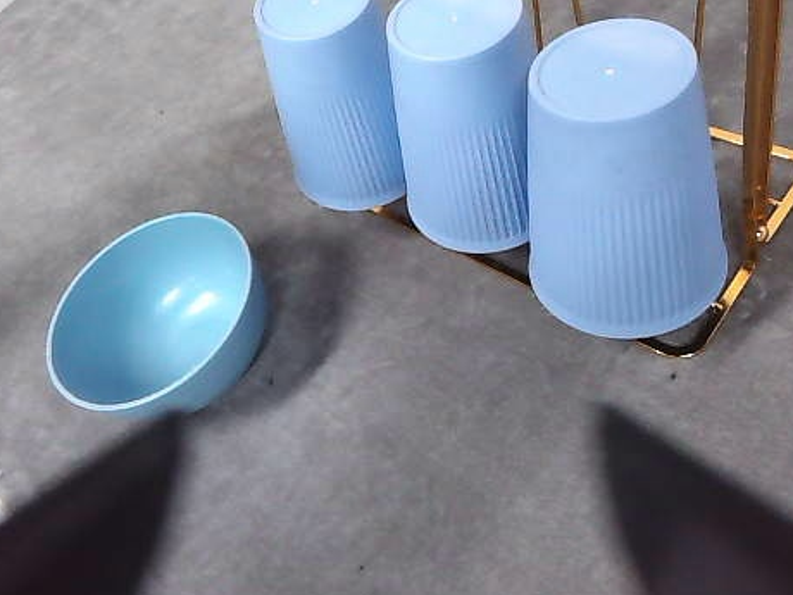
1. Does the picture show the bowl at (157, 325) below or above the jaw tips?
Above
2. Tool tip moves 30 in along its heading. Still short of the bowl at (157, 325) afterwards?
No
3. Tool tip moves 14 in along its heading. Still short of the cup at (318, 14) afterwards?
No
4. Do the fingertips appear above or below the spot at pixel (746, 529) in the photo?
Above
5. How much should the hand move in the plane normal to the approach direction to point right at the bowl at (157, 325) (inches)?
Left by 5.3 in and down by 5.4 in
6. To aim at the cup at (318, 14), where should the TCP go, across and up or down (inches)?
Left by 1.2 in and up by 1.7 in
